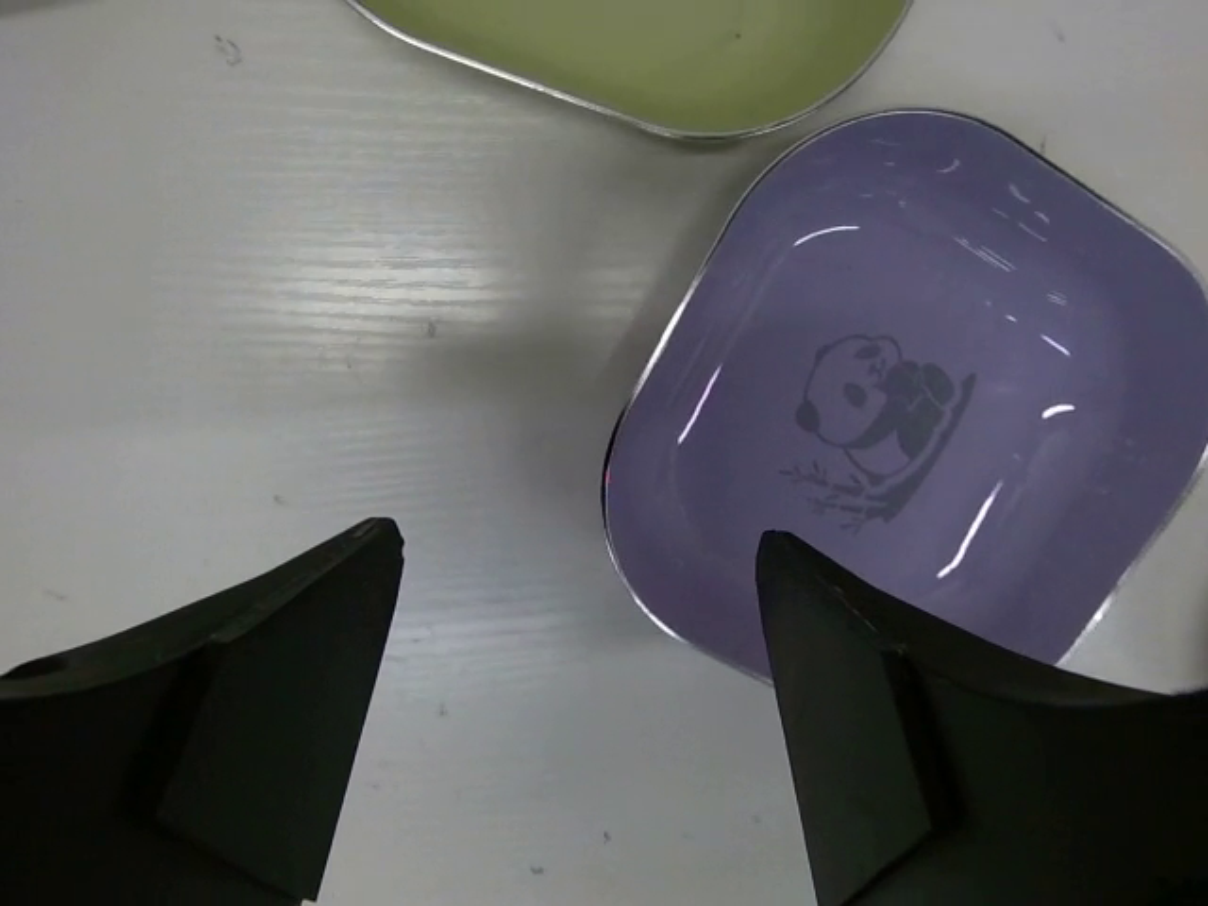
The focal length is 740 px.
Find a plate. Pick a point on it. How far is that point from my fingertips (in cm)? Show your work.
Where the fingertips would meet: at (573, 543), depth: about 14.9 cm
Plate: at (929, 367), depth: about 21.5 cm
Forward = object depth - fingertip depth = 21.5 - 14.9 = 6.6 cm
Right of the fingertips: about 10.1 cm
Down from the fingertips: about -4.4 cm
Straight-line distance = sqrt(forward^2 + right^2 + down^2) = sqrt(6.6^2 + 10.1^2 + (-4.4)^2) = 12.8 cm
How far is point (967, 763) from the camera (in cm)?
6.3
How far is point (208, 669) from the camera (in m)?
0.08
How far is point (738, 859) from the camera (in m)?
0.25
